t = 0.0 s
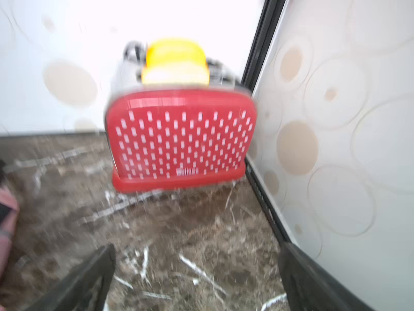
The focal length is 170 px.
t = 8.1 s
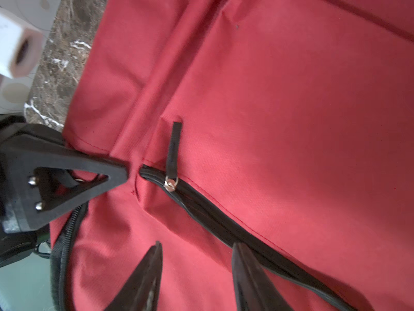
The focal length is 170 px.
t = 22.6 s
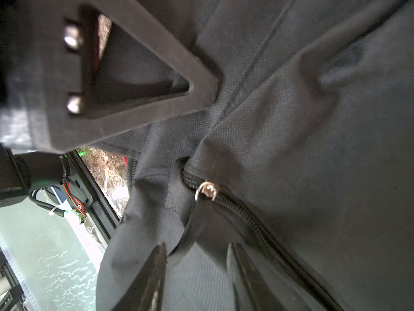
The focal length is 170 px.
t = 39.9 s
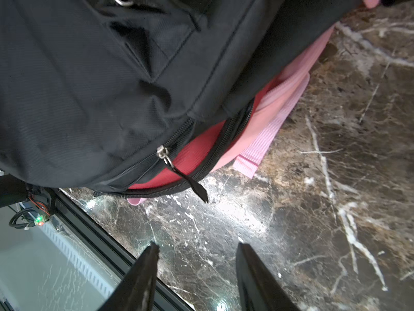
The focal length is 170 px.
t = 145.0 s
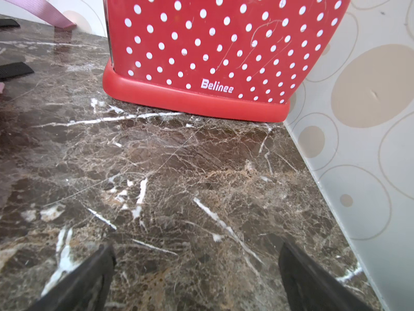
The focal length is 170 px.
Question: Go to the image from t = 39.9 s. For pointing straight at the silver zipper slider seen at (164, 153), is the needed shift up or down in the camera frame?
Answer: Up.

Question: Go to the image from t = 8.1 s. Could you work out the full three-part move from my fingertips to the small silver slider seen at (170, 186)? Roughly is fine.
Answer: 23 mm left; 4 mm up; 53 mm forward.

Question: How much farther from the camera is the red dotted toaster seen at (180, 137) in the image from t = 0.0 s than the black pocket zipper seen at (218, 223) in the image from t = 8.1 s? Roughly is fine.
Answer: 133 mm.

